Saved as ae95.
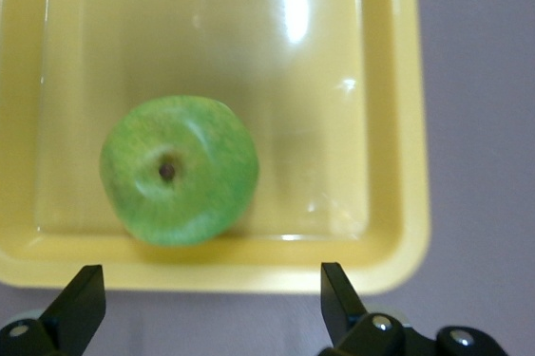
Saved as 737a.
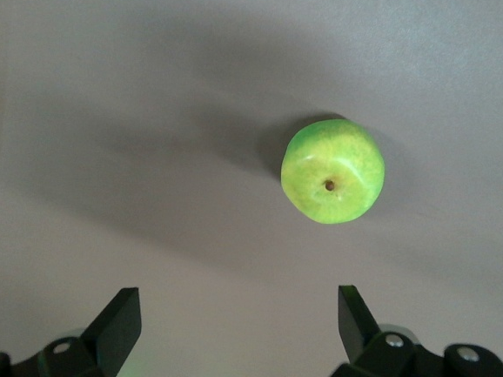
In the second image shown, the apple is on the right.
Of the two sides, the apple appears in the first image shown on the left.
